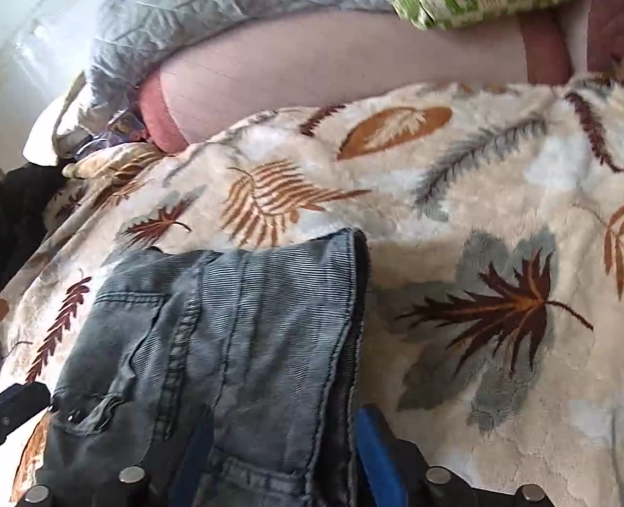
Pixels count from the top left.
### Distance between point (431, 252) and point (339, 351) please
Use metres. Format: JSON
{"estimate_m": 0.119}

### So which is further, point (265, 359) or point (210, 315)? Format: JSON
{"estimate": "point (210, 315)"}

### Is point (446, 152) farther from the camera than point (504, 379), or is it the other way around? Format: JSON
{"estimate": "point (446, 152)"}

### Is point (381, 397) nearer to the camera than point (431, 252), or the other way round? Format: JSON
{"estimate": "point (381, 397)"}

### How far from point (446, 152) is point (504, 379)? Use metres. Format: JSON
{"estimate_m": 0.238}

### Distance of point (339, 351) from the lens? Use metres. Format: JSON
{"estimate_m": 0.162}

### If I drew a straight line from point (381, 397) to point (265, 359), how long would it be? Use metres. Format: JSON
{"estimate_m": 0.071}

